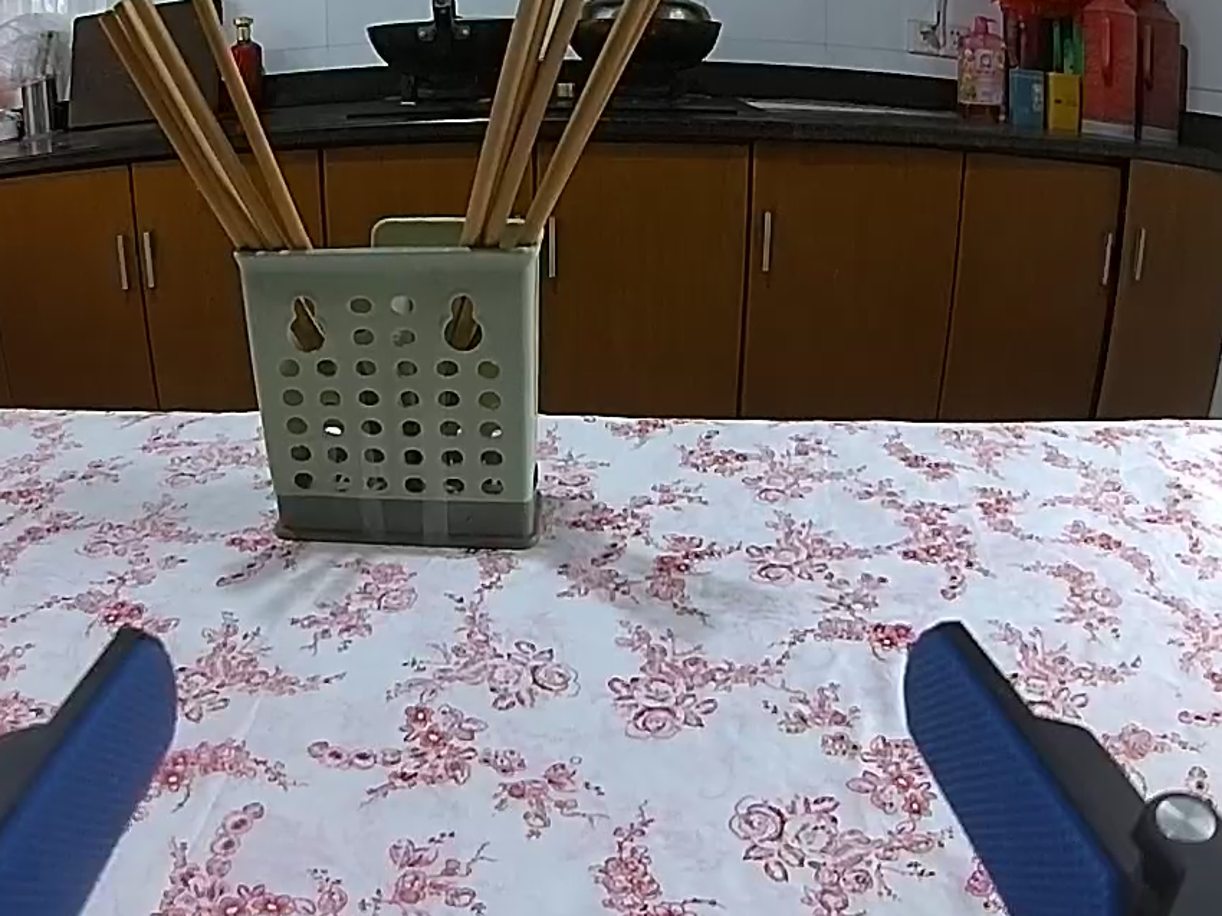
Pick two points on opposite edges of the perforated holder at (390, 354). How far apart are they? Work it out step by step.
Actual size ≈ 13.0 cm
Edges: (256, 382), (536, 382)
Size in pixels = 536 − 256 = 280 px
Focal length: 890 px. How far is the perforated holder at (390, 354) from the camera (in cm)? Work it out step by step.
Distance = focal length × actual size ÷ size in pixels = 890 × 13.0 ÷ 280 = 41.3 cm
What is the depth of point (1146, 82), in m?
1.589
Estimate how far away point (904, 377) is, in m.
1.634
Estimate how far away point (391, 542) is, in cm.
41.8
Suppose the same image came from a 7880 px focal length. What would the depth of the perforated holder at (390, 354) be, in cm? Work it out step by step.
Distance = focal length × actual size ÷ size in pixels = 7880 × 13.0 ÷ 280 = 365.9 cm
